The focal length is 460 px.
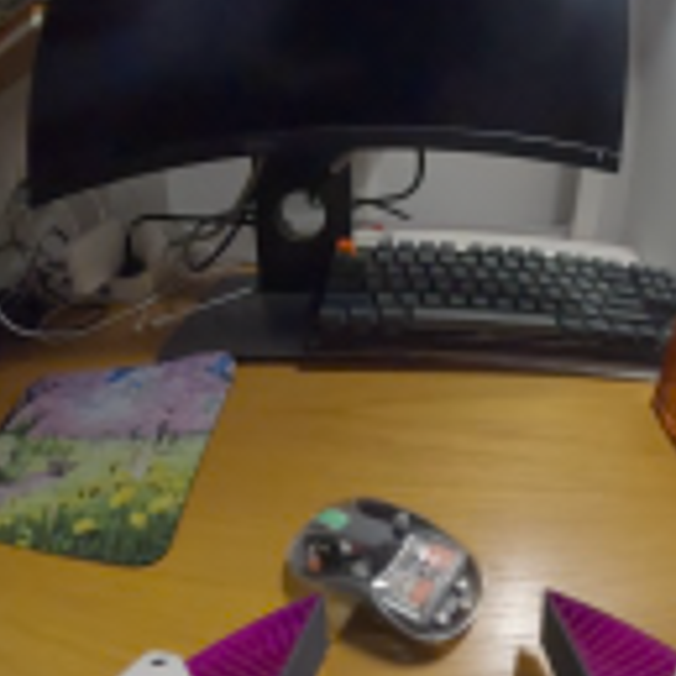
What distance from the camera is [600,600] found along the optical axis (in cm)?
18.0

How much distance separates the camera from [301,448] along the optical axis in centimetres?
30.7

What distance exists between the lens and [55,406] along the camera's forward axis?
0.382m

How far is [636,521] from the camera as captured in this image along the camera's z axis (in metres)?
0.220

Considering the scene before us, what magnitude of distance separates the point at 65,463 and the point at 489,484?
32.2cm

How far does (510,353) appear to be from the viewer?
1.190 feet

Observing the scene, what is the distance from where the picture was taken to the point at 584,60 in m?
0.269

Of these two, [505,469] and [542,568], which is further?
[505,469]

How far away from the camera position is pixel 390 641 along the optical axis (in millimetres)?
180

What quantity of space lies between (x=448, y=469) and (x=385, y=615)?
4.95 inches

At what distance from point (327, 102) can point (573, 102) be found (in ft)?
0.609

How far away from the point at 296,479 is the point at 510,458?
0.143 meters

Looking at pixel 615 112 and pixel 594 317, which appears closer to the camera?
pixel 615 112

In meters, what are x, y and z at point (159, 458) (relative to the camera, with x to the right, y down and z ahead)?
(-0.131, 0.079, 0.305)

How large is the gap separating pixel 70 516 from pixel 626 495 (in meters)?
0.380

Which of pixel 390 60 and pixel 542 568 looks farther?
pixel 390 60

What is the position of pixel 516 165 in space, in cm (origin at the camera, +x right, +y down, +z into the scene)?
(22.6, -24.7, 56.4)

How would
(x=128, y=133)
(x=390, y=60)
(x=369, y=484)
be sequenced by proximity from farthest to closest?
1. (x=128, y=133)
2. (x=390, y=60)
3. (x=369, y=484)

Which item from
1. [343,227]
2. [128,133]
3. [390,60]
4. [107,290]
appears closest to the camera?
[390,60]

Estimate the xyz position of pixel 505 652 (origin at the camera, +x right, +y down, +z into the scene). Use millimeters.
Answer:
(73, 145, 166)

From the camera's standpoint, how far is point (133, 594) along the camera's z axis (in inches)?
8.30

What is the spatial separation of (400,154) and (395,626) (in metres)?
0.542

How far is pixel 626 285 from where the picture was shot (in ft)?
1.251
